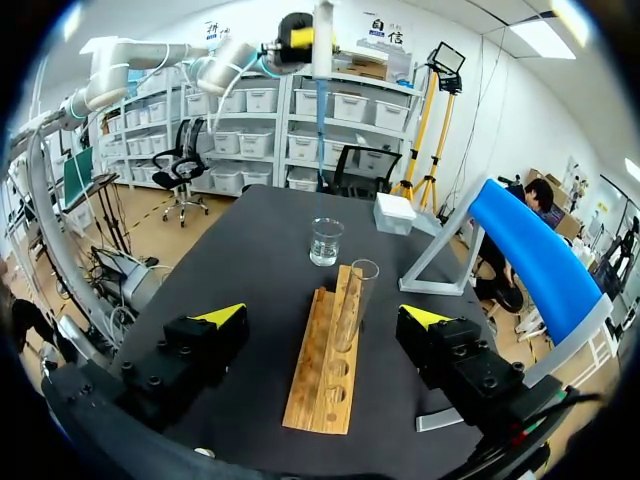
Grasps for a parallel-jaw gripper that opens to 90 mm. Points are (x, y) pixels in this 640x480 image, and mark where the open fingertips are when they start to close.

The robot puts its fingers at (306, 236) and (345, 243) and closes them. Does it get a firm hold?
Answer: Yes

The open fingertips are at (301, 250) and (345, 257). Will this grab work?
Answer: No

